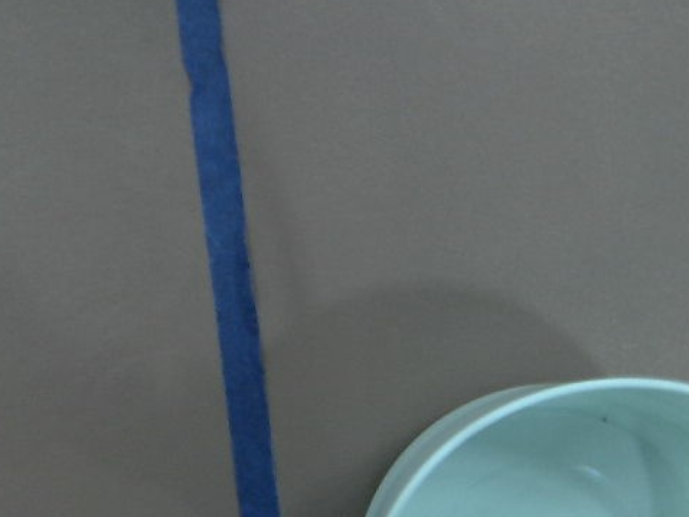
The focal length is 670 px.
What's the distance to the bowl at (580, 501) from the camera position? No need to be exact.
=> 18 cm
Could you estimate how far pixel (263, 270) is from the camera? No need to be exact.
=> 17 cm
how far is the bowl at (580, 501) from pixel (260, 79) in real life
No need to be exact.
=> 14 cm
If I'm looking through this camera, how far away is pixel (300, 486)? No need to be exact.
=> 17 cm
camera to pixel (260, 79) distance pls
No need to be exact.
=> 16 cm
